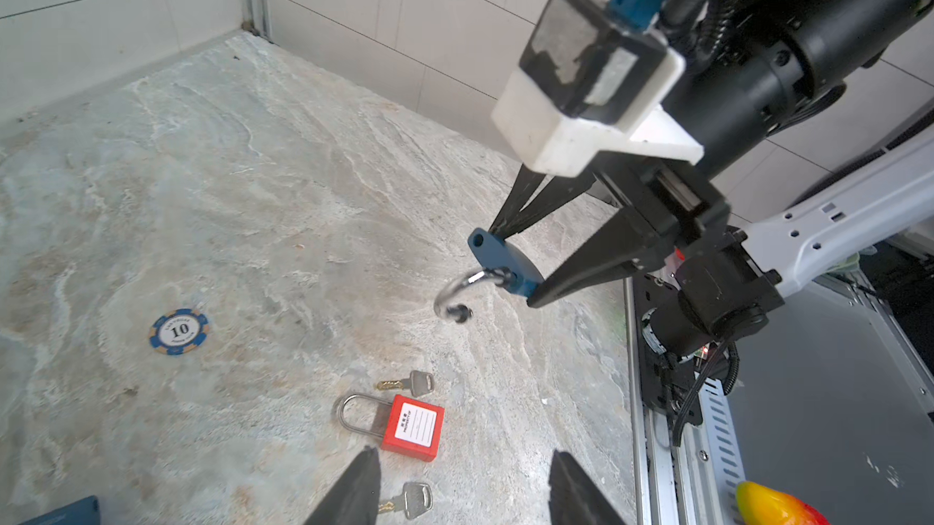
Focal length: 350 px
Poking the red padlock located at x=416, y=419 so it drifts away from the blue poker chip located at x=179, y=331: right or left side, as the camera sees it?

Left

Which side edge, right or left, could the blue poker chip located at x=179, y=331 reach only after the longer sideways trip?

Right

If you cropped rows off the top of the photo one at a time, which of the blue poker chip located at x=179, y=331 or the red padlock would disappear first?

The blue poker chip

